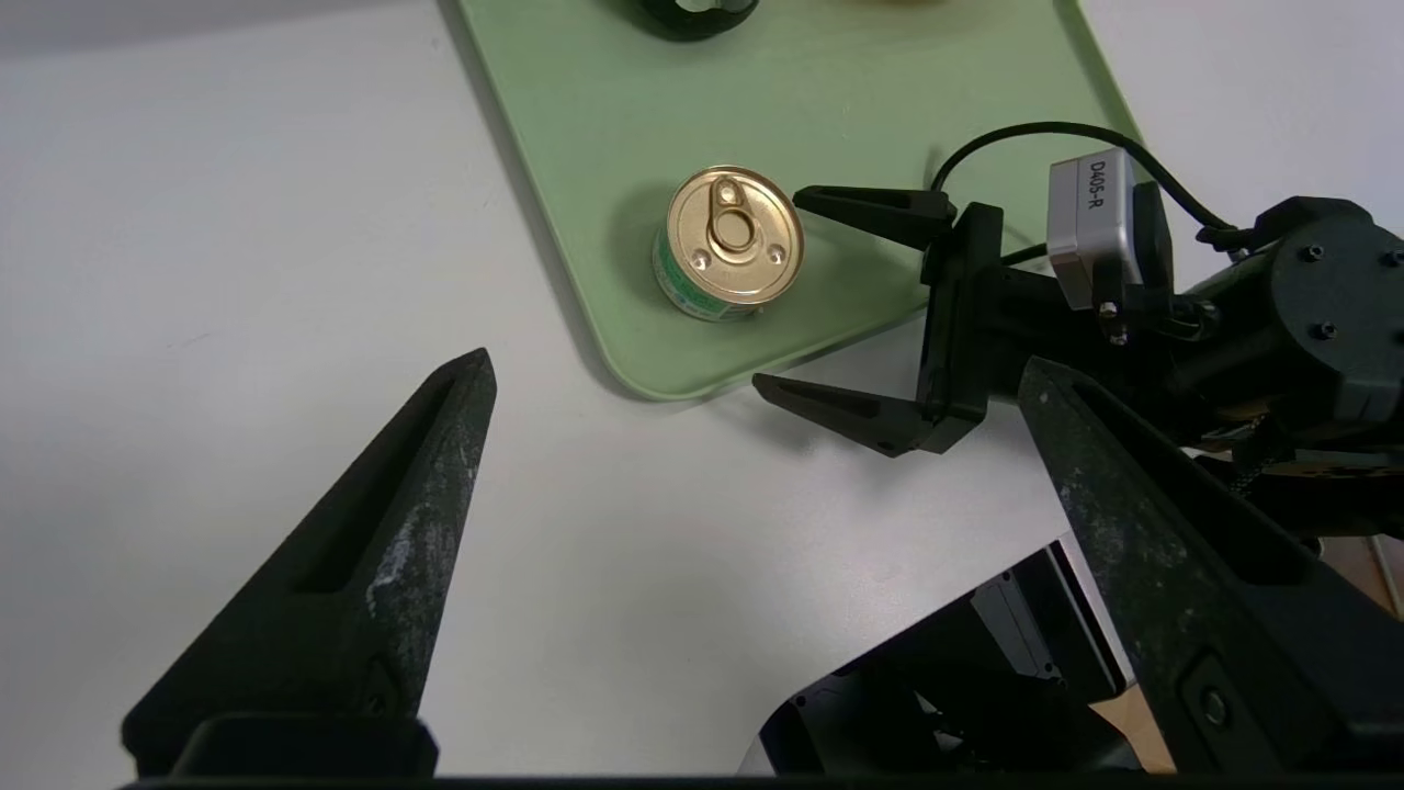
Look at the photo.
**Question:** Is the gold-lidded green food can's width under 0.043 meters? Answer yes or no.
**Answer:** no

